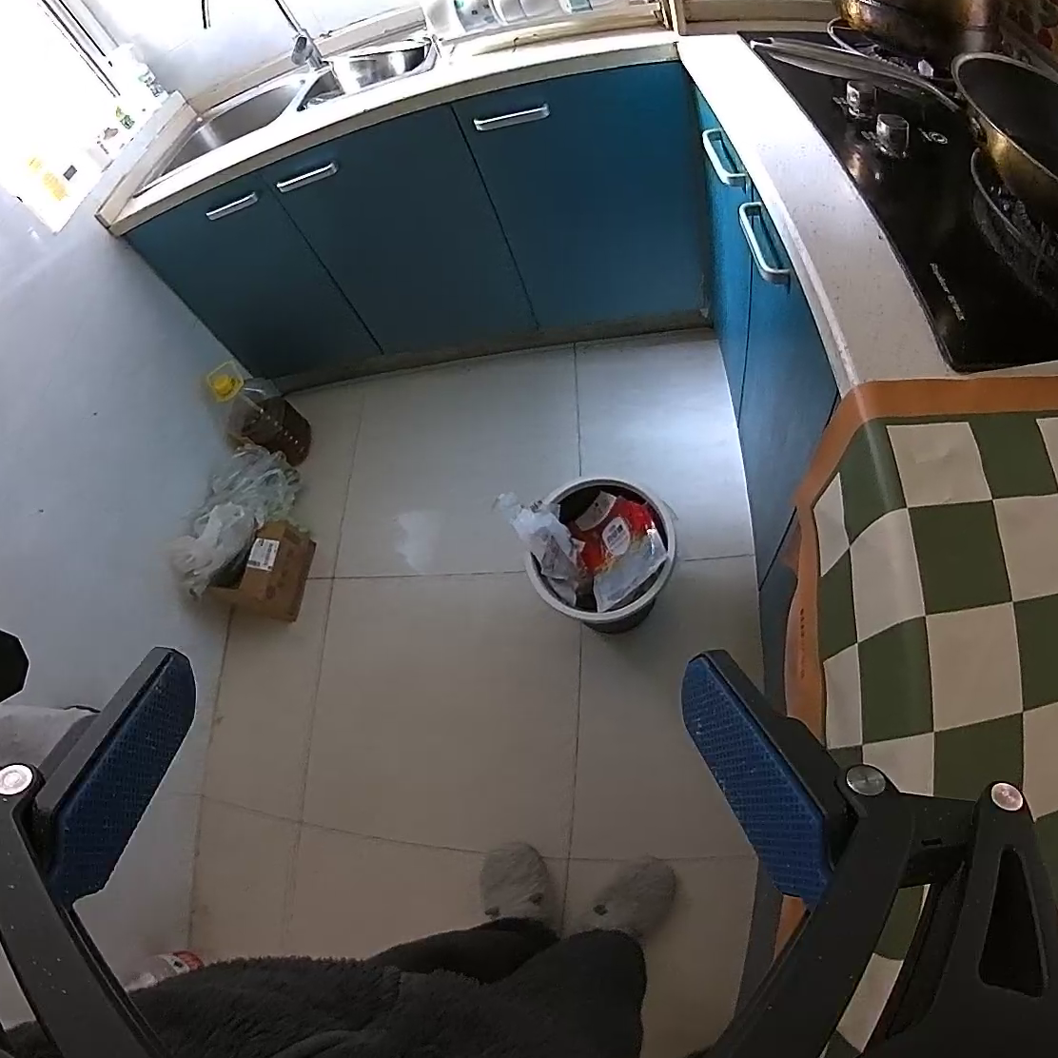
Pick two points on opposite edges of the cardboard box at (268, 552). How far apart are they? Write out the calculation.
Actual span ≈ 22.3 cm
Edges: (249, 610), (279, 520)
Span in pixels = √((279 - 249)² + (610 - 520)²) = 95 px
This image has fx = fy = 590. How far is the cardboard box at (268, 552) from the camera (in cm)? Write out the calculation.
Distance from the camera = focal length · actual span / span in pixels = 590 · 22.3 / 95 = 138.5 cm
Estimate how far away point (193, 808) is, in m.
1.191
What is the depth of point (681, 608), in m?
1.060
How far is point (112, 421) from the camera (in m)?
1.118
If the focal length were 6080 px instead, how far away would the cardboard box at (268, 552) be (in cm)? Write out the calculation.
Distance from the camera = focal length · actual span / span in pixels = 6080 · 22.3 / 95 = 1427.2 cm
